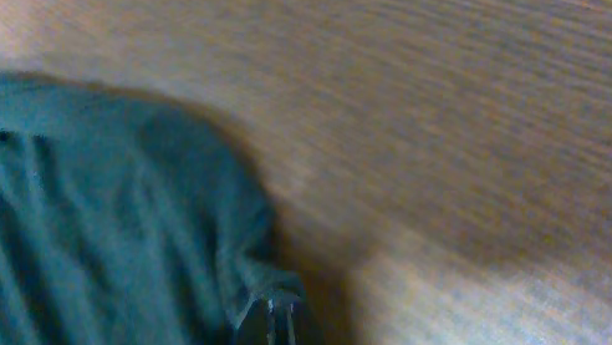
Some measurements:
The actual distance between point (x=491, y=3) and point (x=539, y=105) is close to 3.1 cm.
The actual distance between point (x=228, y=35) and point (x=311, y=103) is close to 4.6 cm.
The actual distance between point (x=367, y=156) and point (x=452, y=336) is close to 5.8 cm.
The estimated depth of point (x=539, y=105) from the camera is 11.0 cm.
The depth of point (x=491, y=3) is 11.5 cm.
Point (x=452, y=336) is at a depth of 11.6 cm.
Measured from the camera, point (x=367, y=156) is 12.9 cm away.
